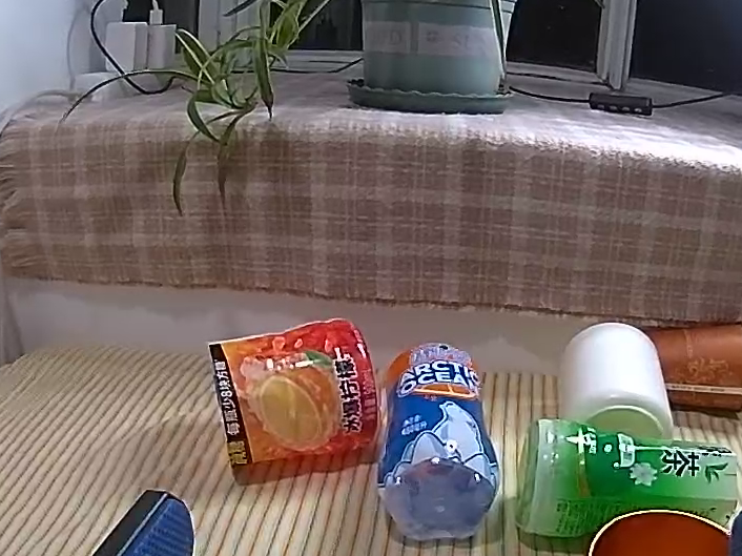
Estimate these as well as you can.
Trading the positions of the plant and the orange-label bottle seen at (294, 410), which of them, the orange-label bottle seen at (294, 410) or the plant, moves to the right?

the orange-label bottle

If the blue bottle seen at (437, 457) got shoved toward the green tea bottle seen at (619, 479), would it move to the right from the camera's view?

yes

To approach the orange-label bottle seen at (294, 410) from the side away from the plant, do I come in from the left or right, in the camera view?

left

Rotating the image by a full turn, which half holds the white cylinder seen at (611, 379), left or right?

right

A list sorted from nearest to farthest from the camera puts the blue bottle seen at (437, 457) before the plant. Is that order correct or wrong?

correct

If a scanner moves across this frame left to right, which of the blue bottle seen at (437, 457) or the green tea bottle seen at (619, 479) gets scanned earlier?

the blue bottle

